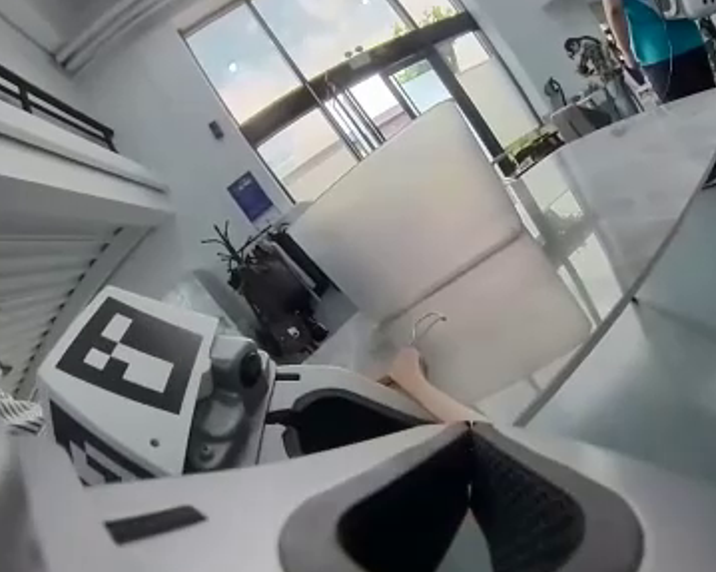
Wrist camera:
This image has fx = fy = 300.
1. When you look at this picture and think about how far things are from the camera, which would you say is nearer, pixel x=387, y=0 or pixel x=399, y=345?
Pixel x=399, y=345
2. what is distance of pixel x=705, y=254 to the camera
28 in
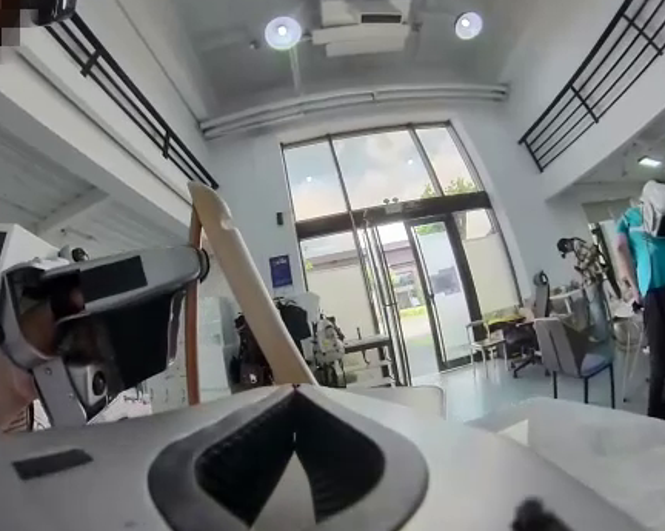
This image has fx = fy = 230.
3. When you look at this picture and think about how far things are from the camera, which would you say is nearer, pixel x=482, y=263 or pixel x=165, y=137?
Pixel x=165, y=137
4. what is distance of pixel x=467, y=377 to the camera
110 in
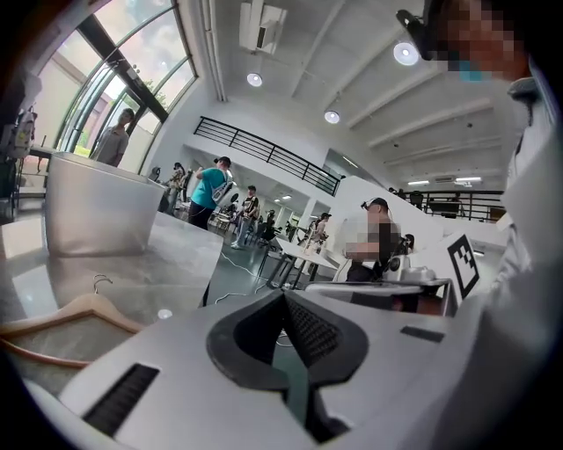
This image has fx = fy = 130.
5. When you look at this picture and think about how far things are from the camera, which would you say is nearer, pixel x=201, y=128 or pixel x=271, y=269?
Pixel x=271, y=269
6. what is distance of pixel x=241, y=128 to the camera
171 in
